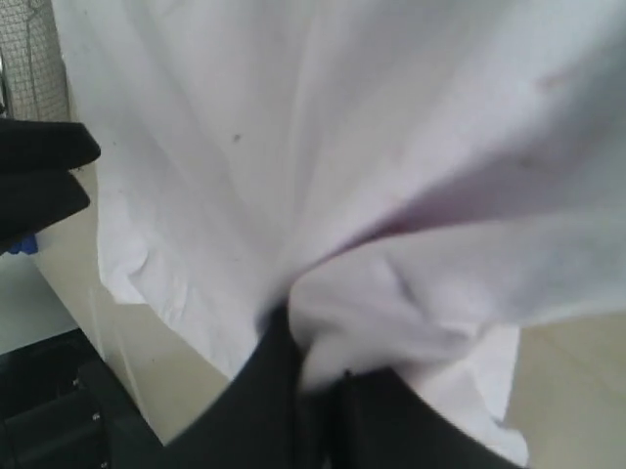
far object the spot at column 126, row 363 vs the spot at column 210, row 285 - the spot at column 126, row 363
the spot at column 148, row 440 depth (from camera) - 0.509 m
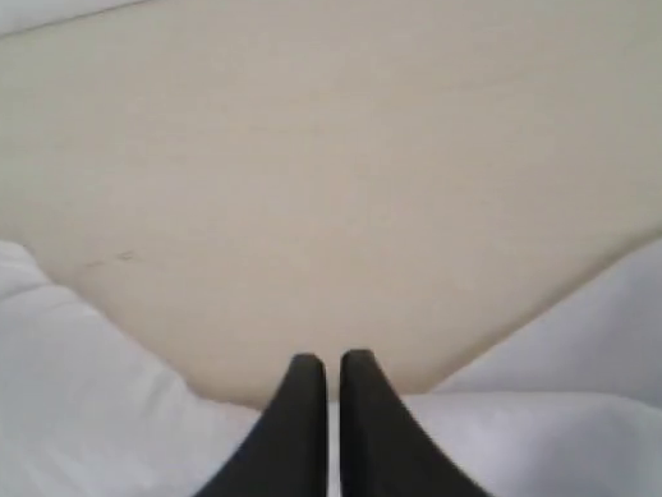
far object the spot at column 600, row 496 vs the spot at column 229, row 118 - the spot at column 229, row 118
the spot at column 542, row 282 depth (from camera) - 0.199 m
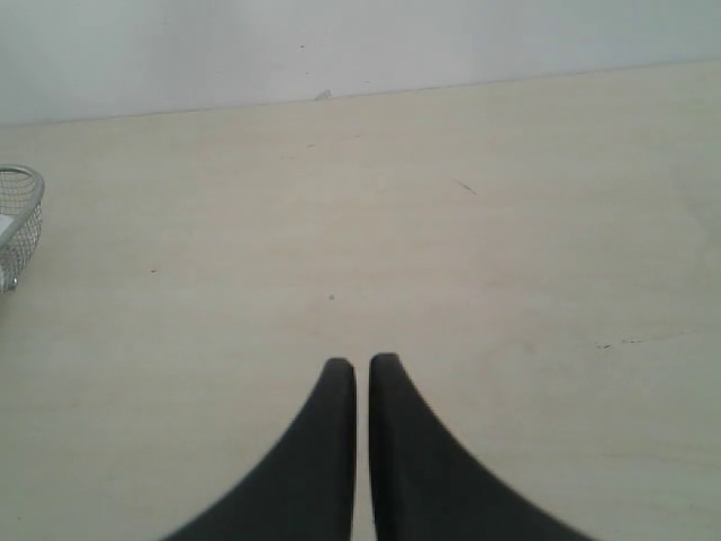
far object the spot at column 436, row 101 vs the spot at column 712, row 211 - the spot at column 436, row 101
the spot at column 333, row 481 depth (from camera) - 0.072 m
